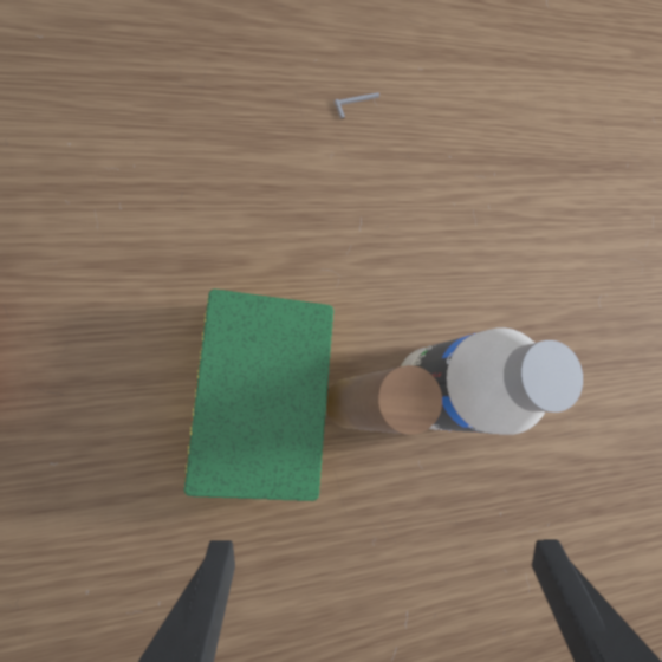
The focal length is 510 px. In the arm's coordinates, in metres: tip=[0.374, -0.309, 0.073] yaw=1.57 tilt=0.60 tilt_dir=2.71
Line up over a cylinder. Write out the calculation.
Cylinder: pixel (387, 401)
Spot straight below the gripper: (291, 486)
Gap right in the picture ≈ 0.030 m
Gap up in the picture ≈ 0.039 m
Picture right, in the arm's axes = (cos(yaw), sin(yaw)) = (cos(1.57), sin(1.57)) = (0.001, 1.000)
Picture up, in the arm's axes = (-sin(yaw), cos(yaw)) = (-1.000, 0.001)
Move = gap right * picture right + gap up * picture up = 0.030 * (0.001, 1.000) + 0.039 * (-1.000, 0.001) = (-0.039, 0.030) m
Target = tip + move = (0.374, -0.309) + (-0.039, 0.030) = (0.335, -0.279) m
Length of the move = sqrt((-0.039)^2 + 0.030^2) = 0.049 m
Lined up to begin with (within 0.02 m)? 0.049 >= 0.02, so no
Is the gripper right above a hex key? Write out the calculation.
Hex key: pixel (352, 101)
Spot straight below the gripper: (291, 486)
Gap right in the picture ≈ 0.046 m
Gap up in the picture ≈ 0.233 m
Picture right, in the arm's axes = (cos(yaw), sin(yaw)) = (cos(1.57), sin(1.57)) = (0.001, 1.000)
Picture up, in the arm's axes = (-sin(yaw), cos(yaw)) = (-1.000, 0.001)
Move = gap right * picture right + gap up * picture up = 0.046 * (0.001, 1.000) + 0.233 * (-1.000, 0.001) = (-0.233, 0.046) m
Target = tip + move = (0.374, -0.309) + (-0.233, 0.046) = (0.141, -0.263) m
Length of the move = sqrt((-0.233)^2 + 0.046^2) = 0.237 m
Lined up (within 0.02 m)? 0.237 >= 0.02, so no
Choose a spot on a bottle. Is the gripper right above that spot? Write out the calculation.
Bottle: pixel (499, 381)
Spot straight below the gripper: (291, 486)
Gap right in the picture ≈ 0.082 m
Gap up in the picture ≈ 0.048 m
Picture right, in the arm's axes = (cos(yaw), sin(yaw)) = (cos(1.57), sin(1.57)) = (0.001, 1.000)
Picture up, in the arm's axes = (-sin(yaw), cos(yaw)) = (-1.000, 0.001)
Move = gap right * picture right + gap up * picture up = 0.082 * (0.001, 1.000) + 0.048 * (-1.000, 0.001) = (-0.048, 0.082) m
Target = tip + move = (0.374, -0.309) + (-0.048, 0.082) = (0.326, -0.227) m
Length of the move = sqrt((-0.048)^2 + 0.082^2) = 0.095 m
Lined up (within 0.02 m)? 0.095 >= 0.02, so no
